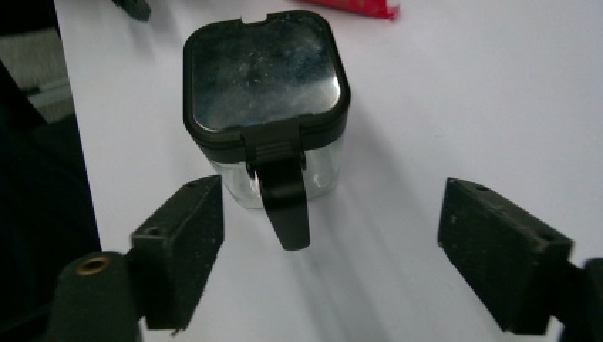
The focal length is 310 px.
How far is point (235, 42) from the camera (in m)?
0.153
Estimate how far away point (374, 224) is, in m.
0.197
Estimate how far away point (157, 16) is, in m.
0.298
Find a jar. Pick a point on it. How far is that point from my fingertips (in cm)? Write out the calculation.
Where the fingertips would meet: pixel (325, 188), depth ≈ 11.2 cm
Jar: pixel (266, 79), depth ≈ 14.1 cm
Ahead = object depth - fingertip depth = 14.1 - 11.2 = 2.9 cm
Right of the fingertips ≈ -2.4 cm
Down from the fingertips ≈ -4.8 cm
Total distance = sqrt(ahead^2 + right^2 + down^2) = sqrt(2.9^2 + (-2.4)^2 + (-4.8)^2) = 6.1 cm
